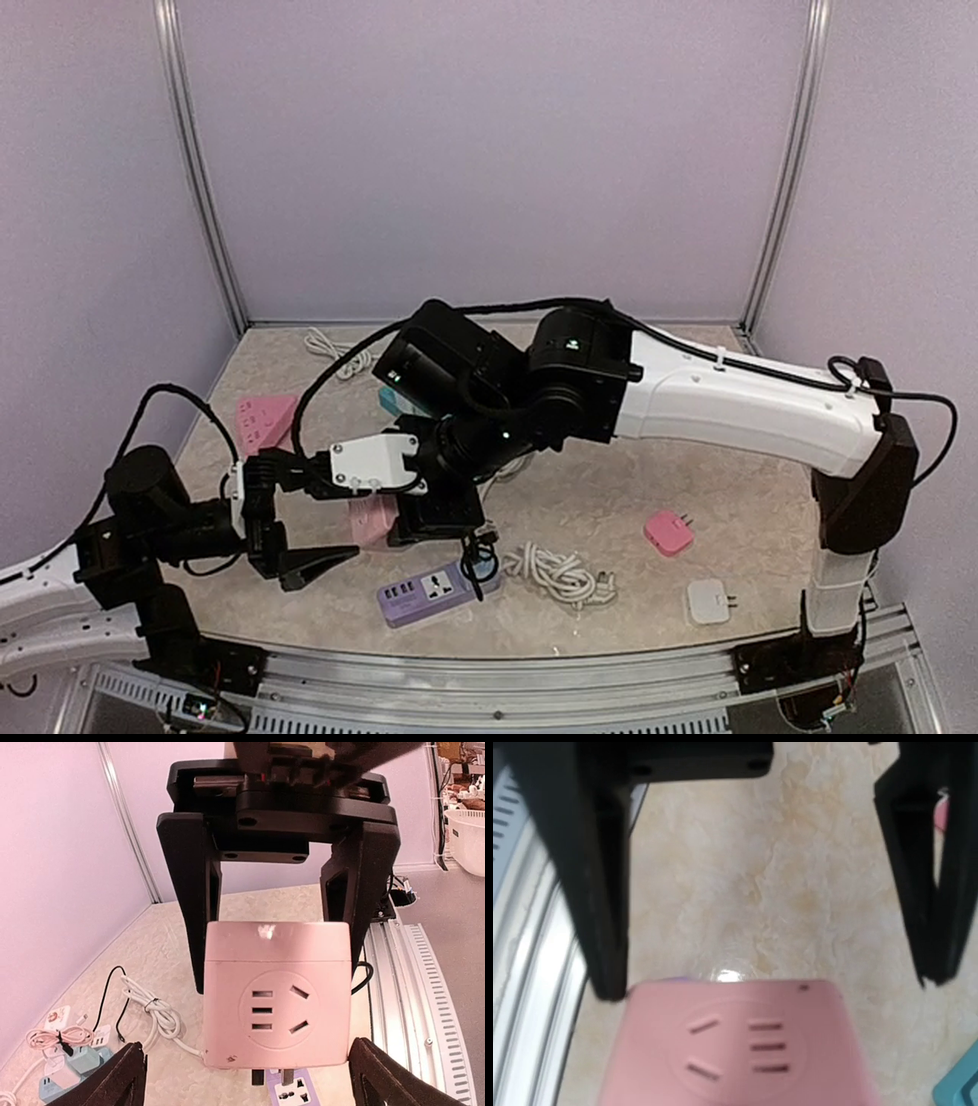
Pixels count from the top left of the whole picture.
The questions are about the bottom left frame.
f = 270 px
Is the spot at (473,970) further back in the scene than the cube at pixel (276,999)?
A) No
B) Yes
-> B)
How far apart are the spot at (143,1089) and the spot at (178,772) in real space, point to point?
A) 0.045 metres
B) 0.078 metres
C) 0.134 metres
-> C)
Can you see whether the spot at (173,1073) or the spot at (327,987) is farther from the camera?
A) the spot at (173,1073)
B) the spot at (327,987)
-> A)
